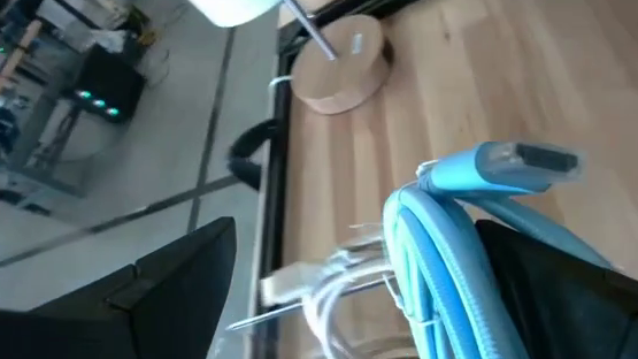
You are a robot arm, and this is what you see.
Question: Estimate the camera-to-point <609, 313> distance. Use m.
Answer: 0.06 meters

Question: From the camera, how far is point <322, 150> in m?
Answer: 0.45 meters

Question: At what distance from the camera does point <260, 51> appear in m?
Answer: 2.56 meters

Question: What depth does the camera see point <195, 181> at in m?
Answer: 2.26 meters

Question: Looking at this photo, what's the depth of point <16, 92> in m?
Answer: 3.08 meters

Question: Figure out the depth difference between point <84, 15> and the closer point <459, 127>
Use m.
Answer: 3.41 meters

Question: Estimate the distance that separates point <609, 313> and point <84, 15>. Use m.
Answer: 4.73 meters

